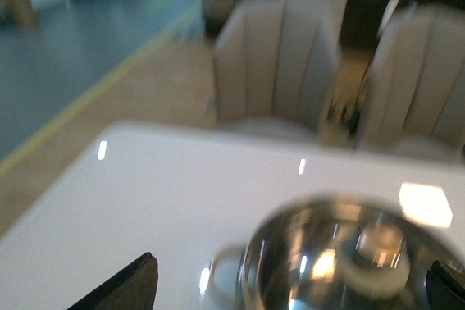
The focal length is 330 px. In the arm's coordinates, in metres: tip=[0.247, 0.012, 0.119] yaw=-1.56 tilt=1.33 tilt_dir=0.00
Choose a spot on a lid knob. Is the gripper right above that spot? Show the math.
Lid knob: at (378, 246)
Spot straight below the gripper: below the picture
Gap right in the picture: about 0.106 m
Gap up in the picture: about 0.122 m
Picture right, in the arm's axes = (cos(yaw), sin(yaw)) = (cos(-1.56), sin(-1.56)) = (0.011, -1.000)
Picture up, in the arm's axes = (-sin(yaw), cos(yaw)) = (1.000, 0.011)
Move = gap right * picture right + gap up * picture up = 0.106 * (0.011, -1.000) + 0.122 * (1.000, 0.011) = (0.123, -0.105) m
Target = tip + move = (0.247, 0.012) + (0.123, -0.105) = (0.370, -0.093) m
Length of the move = sqrt(0.123^2 + (-0.105)^2) = 0.162 m
Lined up (within 0.02 m)? 0.162 >= 0.02, so no
